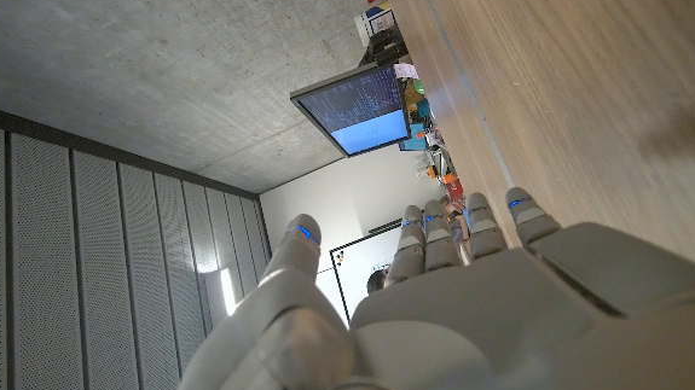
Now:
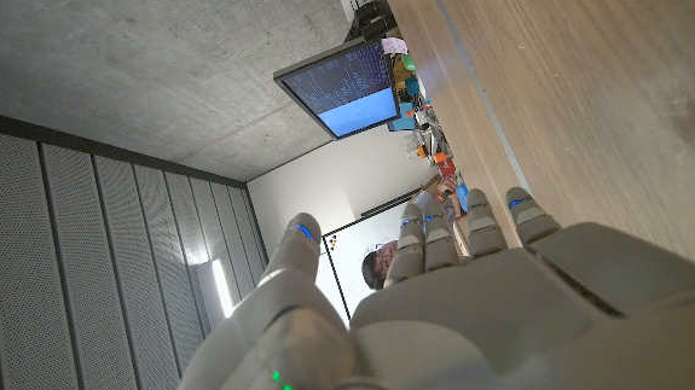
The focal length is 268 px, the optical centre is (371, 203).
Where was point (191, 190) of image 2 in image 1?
[206, 199]
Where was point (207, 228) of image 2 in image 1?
[218, 237]
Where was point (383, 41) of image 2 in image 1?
[395, 66]
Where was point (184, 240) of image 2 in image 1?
[195, 248]
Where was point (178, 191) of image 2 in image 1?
[193, 200]
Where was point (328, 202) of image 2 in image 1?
[337, 217]
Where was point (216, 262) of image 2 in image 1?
[225, 271]
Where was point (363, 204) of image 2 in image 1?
[371, 221]
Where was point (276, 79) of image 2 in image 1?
[292, 98]
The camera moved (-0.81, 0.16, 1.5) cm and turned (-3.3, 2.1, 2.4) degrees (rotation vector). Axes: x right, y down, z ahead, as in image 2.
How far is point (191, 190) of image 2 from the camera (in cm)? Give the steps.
In image 1: (206, 199)
Lens distortion: small
Without the rotation = (206, 199) rotated by (3.3, -2.1, -2.4) degrees = (191, 191)
Shift in y = 191 - 190 = 1 px, too small to triangulate
Depth by eye: about 193.8 cm
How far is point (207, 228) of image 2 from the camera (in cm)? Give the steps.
In image 1: (218, 237)
Lens distortion: small
Without the rotation = (218, 237) rotated by (3.3, -2.1, -2.4) degrees = (207, 229)
Shift in y = 229 - 228 = 1 px, too small to triangulate
Depth by eye: about 194.4 cm
